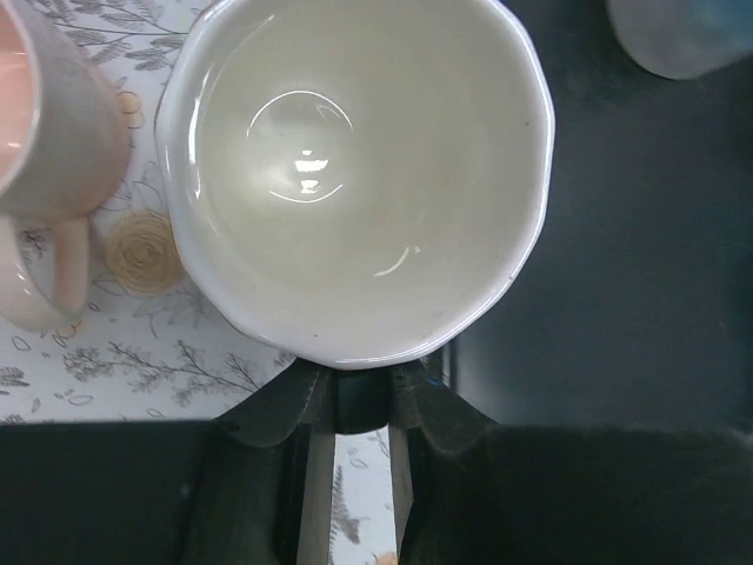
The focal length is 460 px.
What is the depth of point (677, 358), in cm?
27.8
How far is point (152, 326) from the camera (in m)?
0.231
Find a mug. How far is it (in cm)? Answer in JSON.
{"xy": [64, 128], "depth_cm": 15.1}
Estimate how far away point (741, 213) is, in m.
0.273
